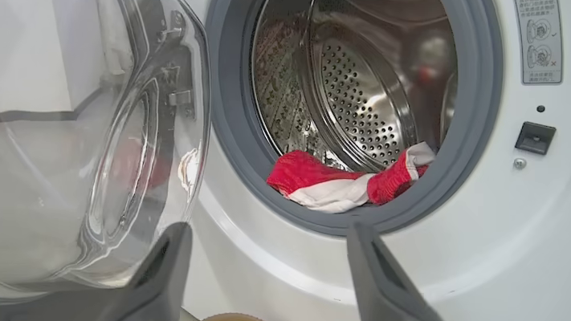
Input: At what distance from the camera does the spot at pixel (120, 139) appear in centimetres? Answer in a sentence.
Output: In this image, the depth of the spot at pixel (120, 139) is roughly 27.3 centimeters.
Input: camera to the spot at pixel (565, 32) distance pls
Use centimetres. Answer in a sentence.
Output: Seen from the camera, the spot at pixel (565, 32) lies at a depth of 28.7 centimeters.
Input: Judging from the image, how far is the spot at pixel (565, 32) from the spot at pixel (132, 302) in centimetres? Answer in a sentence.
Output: The Euclidean distance from the spot at pixel (565, 32) to the spot at pixel (132, 302) measures 32.7 centimeters.
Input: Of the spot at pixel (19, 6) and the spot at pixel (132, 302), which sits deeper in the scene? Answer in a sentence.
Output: Comparing the spot at pixel (19, 6) with the spot at pixel (132, 302), the object at greater depth is the spot at pixel (19, 6).
